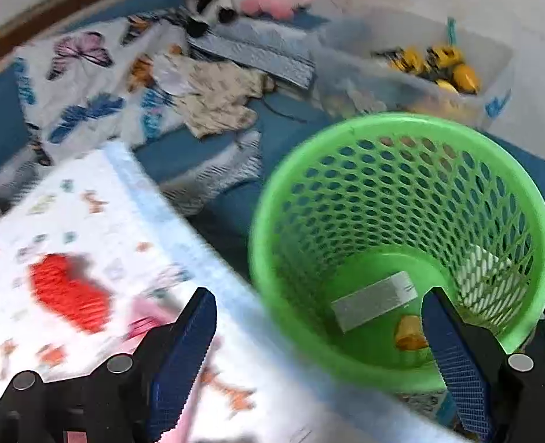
> If you measured straight from point (498, 267) to point (478, 4) with a ruler, what would you get?
67.0 centimetres
> Find the distance between point (264, 408) and the camera.
24.3 centimetres
> In this image, which is closer: point (537, 231) or point (518, 157)?
Point (537, 231)
> Find the depth of point (478, 4).
61.2 centimetres
> What depth would a depth sensor at the camera report for point (498, 267)?
31.9 centimetres
> What's the as-the-crow-flies distance from point (518, 157) to point (537, 231)?
64.2 centimetres
> What's the range from the camera to point (88, 297)?
30.7 centimetres
